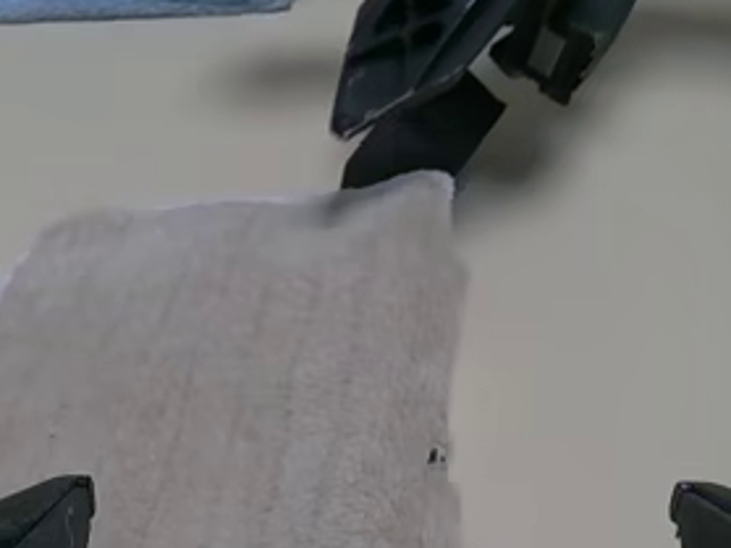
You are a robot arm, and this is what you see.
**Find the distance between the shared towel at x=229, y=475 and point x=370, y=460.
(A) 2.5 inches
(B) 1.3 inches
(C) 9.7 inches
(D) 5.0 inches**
B

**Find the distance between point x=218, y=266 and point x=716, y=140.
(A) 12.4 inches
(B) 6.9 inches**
B

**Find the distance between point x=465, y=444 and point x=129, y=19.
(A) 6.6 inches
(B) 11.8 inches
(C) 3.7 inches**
B

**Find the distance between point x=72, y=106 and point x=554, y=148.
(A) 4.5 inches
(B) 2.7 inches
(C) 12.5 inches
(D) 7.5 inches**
D

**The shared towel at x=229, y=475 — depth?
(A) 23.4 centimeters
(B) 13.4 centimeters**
A

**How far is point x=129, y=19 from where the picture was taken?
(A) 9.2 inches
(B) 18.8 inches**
B

